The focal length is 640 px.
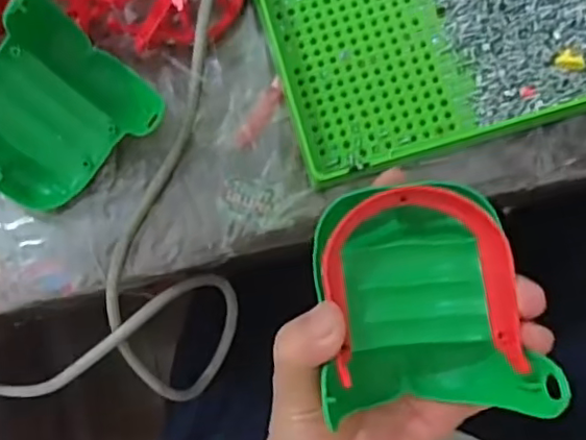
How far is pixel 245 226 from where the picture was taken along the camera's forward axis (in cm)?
36.4

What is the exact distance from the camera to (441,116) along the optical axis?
36.7cm

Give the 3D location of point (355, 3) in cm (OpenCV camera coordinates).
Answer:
(3.1, -12.1, 37.8)

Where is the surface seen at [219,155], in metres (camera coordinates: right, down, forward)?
(-0.045, -0.036, 0.365)

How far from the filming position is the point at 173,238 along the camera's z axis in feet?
1.166

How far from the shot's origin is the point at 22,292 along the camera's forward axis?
346 mm

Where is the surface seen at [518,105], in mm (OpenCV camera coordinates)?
(114, -59, 364)

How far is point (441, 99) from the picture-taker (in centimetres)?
36.9

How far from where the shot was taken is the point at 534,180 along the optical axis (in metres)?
0.383

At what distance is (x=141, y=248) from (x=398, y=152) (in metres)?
0.151

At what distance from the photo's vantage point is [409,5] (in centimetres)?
37.8

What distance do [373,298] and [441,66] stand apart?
15.2 cm

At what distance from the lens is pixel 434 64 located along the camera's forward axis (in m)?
0.372

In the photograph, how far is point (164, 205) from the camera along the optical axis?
0.358 meters

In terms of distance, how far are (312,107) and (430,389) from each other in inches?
6.37
